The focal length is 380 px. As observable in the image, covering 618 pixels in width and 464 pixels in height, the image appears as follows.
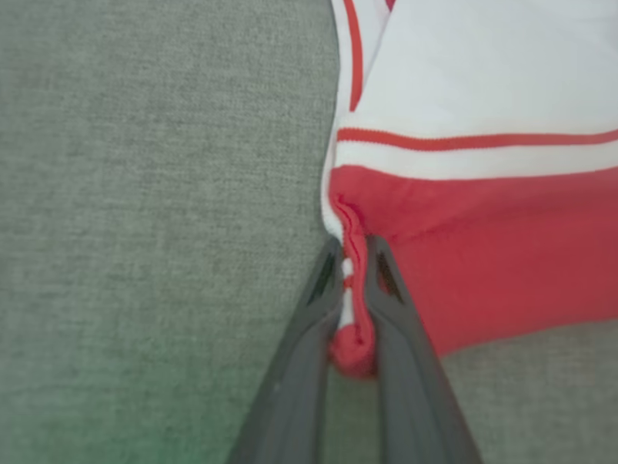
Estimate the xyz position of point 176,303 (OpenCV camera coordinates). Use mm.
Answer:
(-34, 18, 100)

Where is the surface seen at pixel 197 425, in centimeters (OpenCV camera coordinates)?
(-2.7, 4.7, 9.2)

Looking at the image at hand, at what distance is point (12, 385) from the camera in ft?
0.304

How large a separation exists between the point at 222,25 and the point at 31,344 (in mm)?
111

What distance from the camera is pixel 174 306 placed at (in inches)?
3.92

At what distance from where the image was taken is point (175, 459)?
9.0 cm

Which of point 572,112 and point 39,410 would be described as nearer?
point 39,410

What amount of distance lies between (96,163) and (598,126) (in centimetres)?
16.2

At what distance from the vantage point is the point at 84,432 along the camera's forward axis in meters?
0.091

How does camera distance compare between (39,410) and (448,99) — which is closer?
(39,410)

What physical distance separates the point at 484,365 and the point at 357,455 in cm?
4.3

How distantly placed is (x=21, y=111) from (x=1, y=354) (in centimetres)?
6.8

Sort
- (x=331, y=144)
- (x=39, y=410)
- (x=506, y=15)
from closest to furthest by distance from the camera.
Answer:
(x=39, y=410) < (x=331, y=144) < (x=506, y=15)

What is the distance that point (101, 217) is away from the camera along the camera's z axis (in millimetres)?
106

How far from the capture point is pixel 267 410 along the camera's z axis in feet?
0.201

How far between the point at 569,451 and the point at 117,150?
0.155 meters

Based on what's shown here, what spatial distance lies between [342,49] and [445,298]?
92 mm

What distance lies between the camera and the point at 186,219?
0.107 metres

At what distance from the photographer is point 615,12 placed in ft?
0.475

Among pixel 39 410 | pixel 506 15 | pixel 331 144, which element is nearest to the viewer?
pixel 39 410

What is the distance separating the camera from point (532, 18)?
14.2 centimetres

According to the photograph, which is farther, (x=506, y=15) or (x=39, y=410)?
(x=506, y=15)

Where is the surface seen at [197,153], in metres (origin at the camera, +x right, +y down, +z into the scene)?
(-0.032, -0.023, 0.113)
